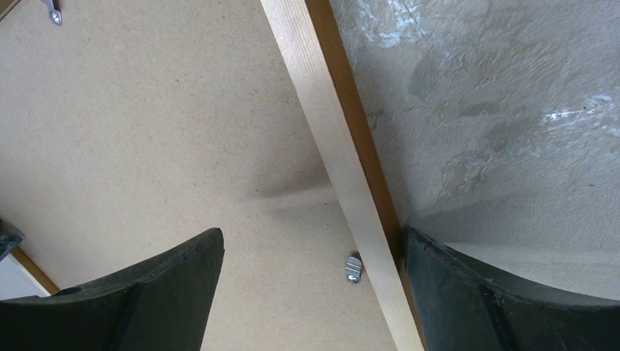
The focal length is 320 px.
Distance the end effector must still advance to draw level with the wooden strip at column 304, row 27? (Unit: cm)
About 2.8 centimeters.
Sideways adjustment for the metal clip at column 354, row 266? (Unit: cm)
Probably 2.2 centimeters to the right.
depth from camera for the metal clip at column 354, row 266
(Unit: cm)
Somewhere near 16.6 centimeters.
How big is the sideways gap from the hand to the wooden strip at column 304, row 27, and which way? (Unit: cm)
About 0.2 centimeters to the left, I think.
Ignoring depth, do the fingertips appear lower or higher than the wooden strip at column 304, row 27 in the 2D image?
The fingertips are lower in the 2D image.
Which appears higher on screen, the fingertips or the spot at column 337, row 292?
In the frame, the fingertips appear higher than the spot at column 337, row 292.
